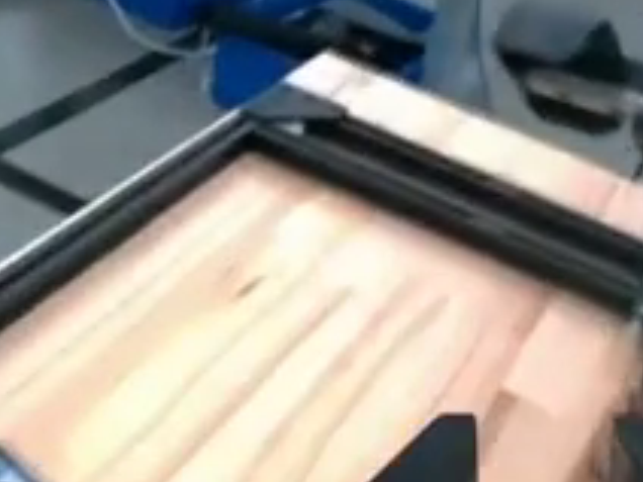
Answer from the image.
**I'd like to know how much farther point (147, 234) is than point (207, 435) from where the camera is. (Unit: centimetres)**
12.5 cm

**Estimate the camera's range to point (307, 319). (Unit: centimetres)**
59.8 cm

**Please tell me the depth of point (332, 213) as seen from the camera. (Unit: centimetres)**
69.1 cm

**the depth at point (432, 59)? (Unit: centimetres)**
241.1 cm

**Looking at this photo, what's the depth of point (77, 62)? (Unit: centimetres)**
255.3 cm

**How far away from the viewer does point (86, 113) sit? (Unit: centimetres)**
236.7 cm

